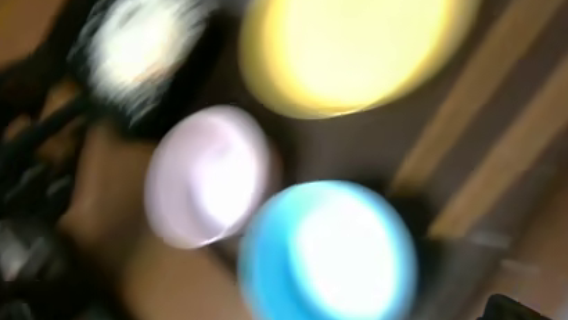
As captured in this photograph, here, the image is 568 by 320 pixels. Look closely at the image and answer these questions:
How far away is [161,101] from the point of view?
454 millimetres

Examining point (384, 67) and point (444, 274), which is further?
point (384, 67)

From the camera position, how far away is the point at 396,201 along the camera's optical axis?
1.125ft

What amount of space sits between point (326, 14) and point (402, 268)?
0.235m

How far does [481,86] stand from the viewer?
33.1 centimetres

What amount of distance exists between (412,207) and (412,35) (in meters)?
0.135

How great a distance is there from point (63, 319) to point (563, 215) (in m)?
0.455

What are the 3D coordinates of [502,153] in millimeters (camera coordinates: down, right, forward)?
(-4, 146, 314)

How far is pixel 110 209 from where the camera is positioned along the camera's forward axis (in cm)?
50.9

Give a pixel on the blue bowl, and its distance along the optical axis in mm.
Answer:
[329, 266], 357 mm

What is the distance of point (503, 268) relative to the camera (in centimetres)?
29.8

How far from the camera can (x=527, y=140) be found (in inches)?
12.16

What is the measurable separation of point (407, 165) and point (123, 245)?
31.6 centimetres

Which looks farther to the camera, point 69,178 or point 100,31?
point 100,31

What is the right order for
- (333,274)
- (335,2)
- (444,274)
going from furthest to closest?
1. (335,2)
2. (333,274)
3. (444,274)

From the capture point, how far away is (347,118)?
1.245 ft

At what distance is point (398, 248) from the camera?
29.8cm

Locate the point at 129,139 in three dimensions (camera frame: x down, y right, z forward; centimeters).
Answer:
(-2.2, -16.6, 47.2)
